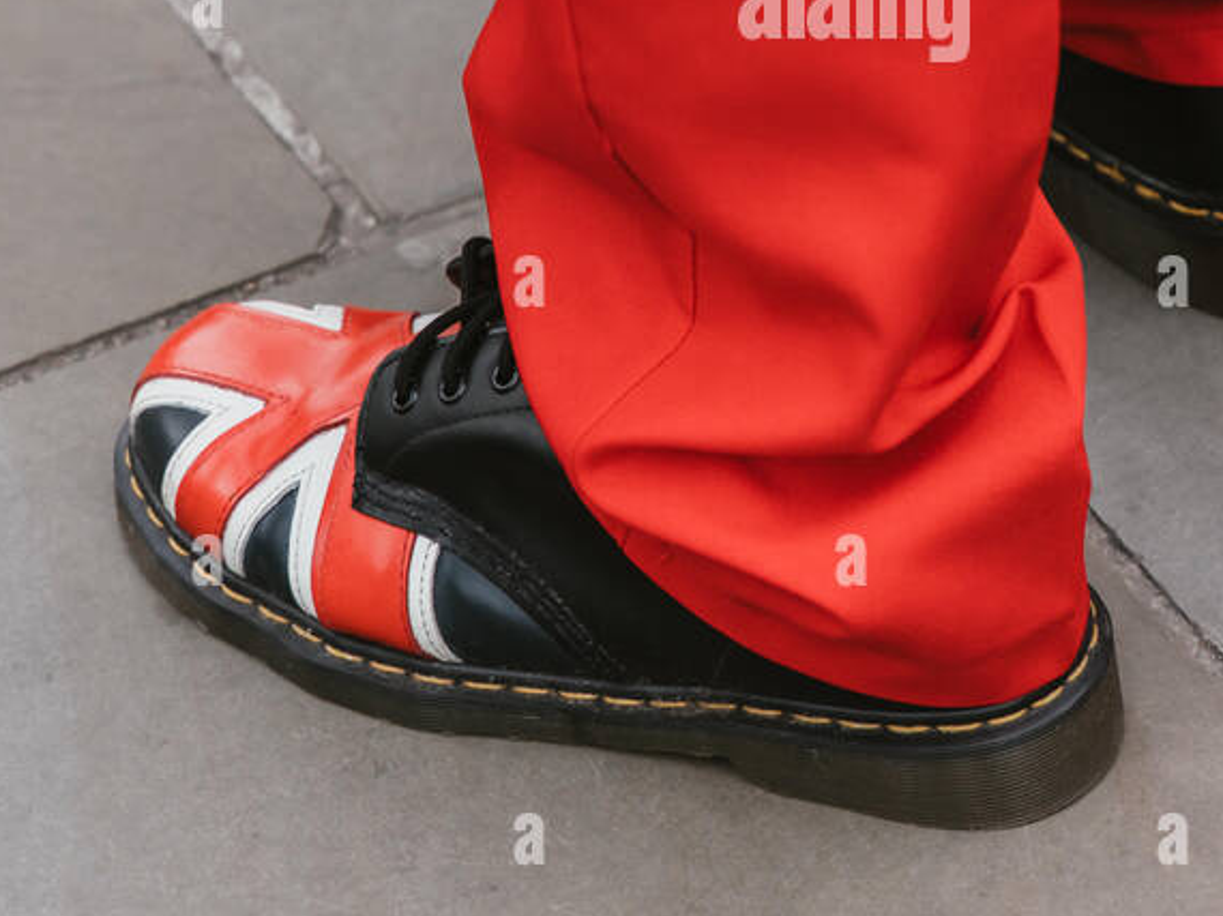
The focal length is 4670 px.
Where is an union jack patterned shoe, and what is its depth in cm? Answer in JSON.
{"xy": [511, 573], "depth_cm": 130.2}
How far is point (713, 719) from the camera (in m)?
1.291
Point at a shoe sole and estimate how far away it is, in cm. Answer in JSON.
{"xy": [687, 721], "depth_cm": 129.4}
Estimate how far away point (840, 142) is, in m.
1.155
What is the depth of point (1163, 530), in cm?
136.8
